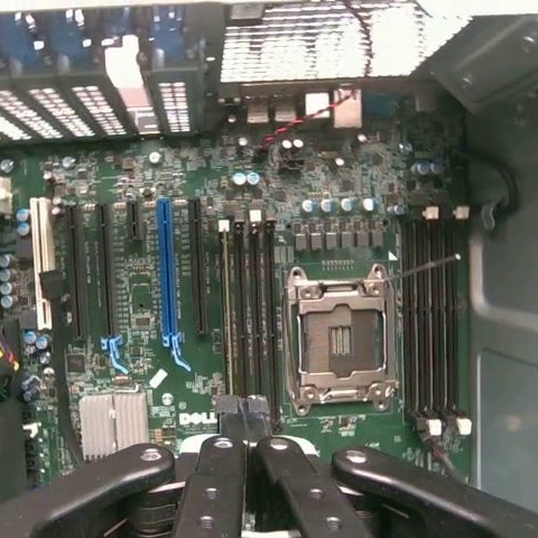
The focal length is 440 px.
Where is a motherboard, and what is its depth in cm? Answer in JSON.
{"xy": [240, 262], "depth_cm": 30.4}
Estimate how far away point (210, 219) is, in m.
0.306
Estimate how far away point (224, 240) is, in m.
0.281
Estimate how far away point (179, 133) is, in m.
0.296
